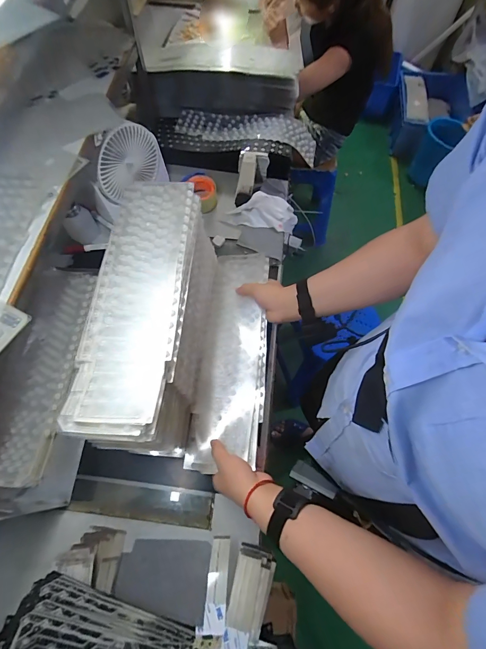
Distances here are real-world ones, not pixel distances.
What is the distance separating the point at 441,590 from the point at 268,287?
0.48 metres

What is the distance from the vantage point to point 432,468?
0.965 feet

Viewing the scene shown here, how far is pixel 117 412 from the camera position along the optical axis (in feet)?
1.26

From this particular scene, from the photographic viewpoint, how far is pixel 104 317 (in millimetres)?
458

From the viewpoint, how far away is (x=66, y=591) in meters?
0.43

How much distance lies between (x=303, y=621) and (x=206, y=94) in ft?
6.12

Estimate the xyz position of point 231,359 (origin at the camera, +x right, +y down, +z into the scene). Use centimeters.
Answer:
(-2.2, 6.9, 63.2)

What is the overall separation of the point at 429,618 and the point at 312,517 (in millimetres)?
151

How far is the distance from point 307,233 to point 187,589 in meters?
1.75

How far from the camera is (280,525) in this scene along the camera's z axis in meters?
0.41

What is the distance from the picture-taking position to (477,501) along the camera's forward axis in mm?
222

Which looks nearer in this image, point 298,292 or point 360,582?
point 360,582

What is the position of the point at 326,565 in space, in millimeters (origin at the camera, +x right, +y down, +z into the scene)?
(90, 262, 352)

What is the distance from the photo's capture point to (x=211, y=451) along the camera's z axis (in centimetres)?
53.9

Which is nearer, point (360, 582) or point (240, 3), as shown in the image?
point (360, 582)

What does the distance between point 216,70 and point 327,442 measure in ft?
3.39

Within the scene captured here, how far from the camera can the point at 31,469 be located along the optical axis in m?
0.55

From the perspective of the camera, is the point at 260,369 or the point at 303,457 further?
the point at 303,457

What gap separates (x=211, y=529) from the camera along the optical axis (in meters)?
0.55

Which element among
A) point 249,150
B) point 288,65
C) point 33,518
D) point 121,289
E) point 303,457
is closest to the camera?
point 121,289

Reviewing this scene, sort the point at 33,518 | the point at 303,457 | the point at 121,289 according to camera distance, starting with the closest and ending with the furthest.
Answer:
the point at 121,289
the point at 33,518
the point at 303,457

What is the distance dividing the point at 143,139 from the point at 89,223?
0.24 metres

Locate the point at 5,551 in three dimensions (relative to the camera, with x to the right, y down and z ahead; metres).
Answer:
(-0.389, 0.370, 0.530)
